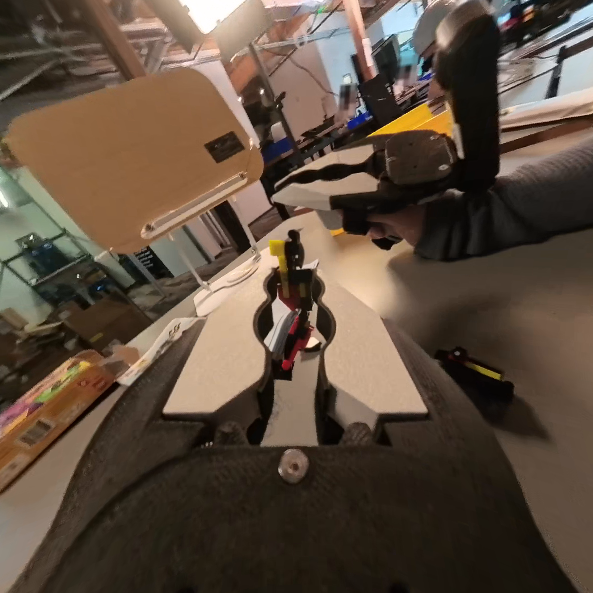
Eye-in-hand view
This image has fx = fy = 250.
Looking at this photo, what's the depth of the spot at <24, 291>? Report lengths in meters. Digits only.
4.45
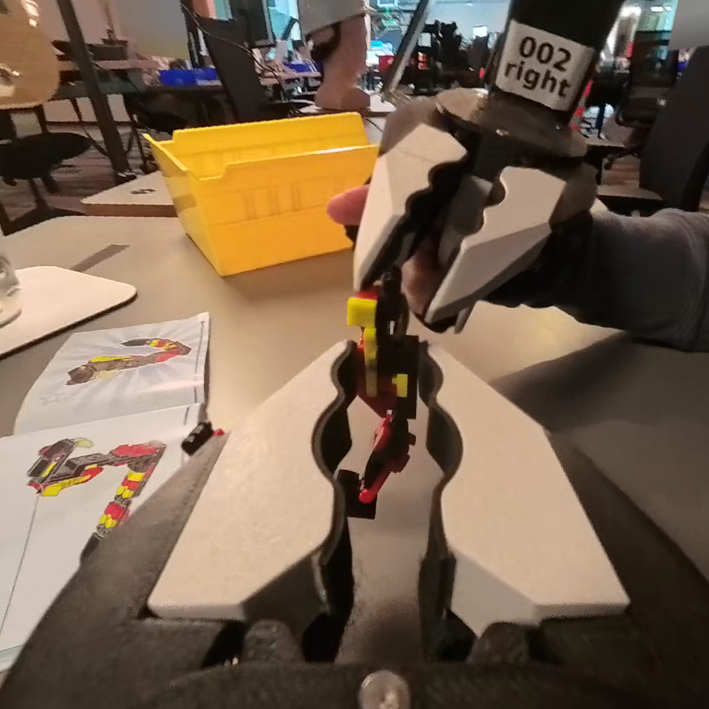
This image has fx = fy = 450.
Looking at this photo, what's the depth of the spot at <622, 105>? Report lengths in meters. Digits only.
3.83
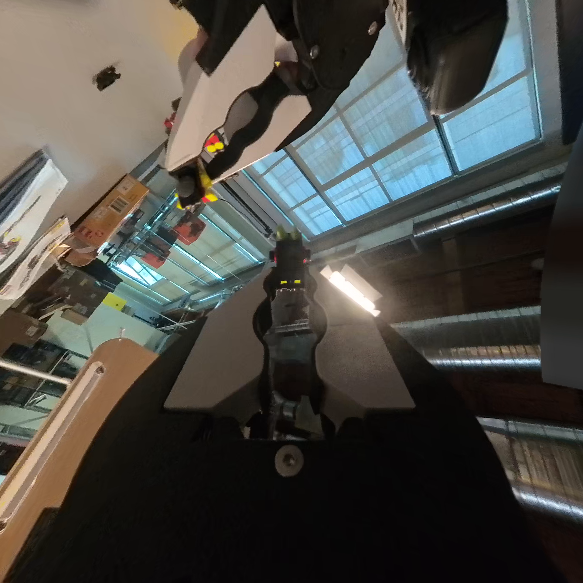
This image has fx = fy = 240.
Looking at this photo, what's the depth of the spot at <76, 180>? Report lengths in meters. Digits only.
0.29
